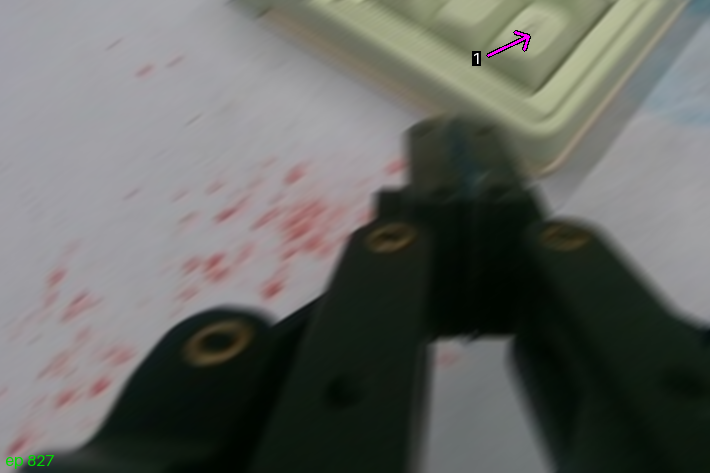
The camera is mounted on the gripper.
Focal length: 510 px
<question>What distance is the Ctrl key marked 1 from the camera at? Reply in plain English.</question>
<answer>The photo places the Ctrl key marked 1 at a depth of 13.2 cm.</answer>
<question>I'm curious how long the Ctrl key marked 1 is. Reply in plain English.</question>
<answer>The true length of the Ctrl key marked 1, not its pixel size, is 2.2 cm.</answer>
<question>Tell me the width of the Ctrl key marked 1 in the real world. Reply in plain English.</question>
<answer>The breadth of the Ctrl key marked 1 is about 1.6 cm.</answer>
